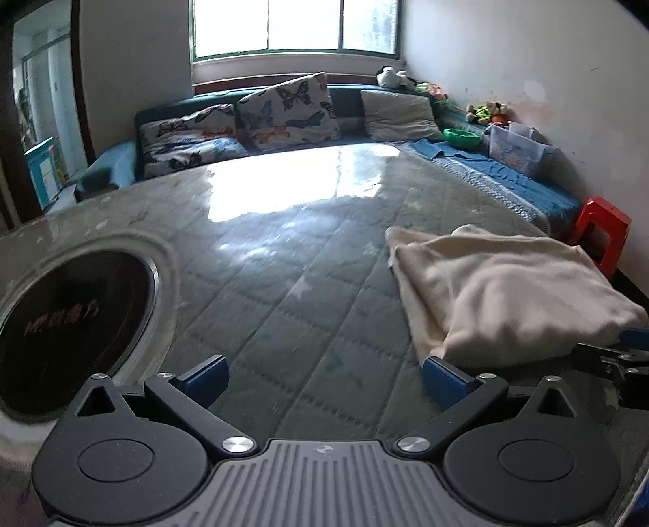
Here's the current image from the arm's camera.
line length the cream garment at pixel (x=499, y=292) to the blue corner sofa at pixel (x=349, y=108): 84in
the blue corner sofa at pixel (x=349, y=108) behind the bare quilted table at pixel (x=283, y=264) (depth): 65in
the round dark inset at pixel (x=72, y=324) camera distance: 8in
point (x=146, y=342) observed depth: 8in
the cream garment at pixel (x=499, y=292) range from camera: 8in
